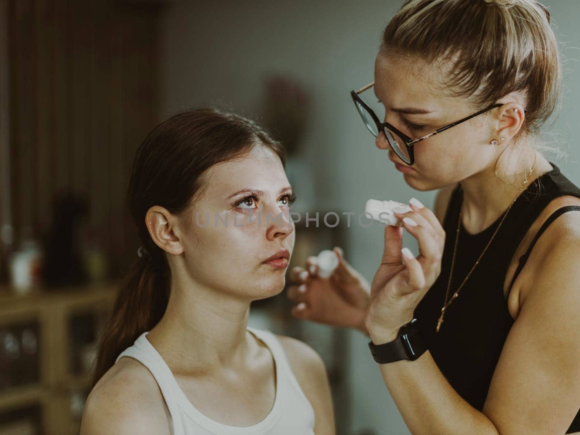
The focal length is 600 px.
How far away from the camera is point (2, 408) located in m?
2.85

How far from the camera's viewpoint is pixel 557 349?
39.8 inches

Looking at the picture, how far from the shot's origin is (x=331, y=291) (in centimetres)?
161

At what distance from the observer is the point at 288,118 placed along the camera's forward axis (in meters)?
3.27

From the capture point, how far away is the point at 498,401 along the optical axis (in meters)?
1.06

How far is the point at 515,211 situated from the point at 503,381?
1.18 feet

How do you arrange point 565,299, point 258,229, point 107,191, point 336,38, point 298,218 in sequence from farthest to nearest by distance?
point 107,191, point 336,38, point 298,218, point 258,229, point 565,299

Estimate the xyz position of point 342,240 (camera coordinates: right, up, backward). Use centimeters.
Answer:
(28, -12, -312)

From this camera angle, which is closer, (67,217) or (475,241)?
(475,241)

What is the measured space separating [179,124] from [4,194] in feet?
8.00

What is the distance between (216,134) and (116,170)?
9.43 ft

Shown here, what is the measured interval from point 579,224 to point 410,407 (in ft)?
1.47

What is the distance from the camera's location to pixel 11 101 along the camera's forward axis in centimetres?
328

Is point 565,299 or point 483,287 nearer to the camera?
point 565,299

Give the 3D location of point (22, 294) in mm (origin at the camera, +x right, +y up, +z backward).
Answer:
(-1327, -380, -2980)

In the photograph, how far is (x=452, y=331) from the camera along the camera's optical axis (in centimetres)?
131

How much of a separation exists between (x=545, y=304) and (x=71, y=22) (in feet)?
11.0

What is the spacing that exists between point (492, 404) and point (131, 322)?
802mm

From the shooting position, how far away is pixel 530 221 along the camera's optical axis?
3.84 ft

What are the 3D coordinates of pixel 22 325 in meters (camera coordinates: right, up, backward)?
(-1.32, -0.53, -2.95)

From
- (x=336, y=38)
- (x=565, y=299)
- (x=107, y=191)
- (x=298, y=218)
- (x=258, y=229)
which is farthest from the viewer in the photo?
(x=107, y=191)

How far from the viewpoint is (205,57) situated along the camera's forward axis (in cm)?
381

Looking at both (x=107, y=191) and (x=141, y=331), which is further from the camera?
(x=107, y=191)
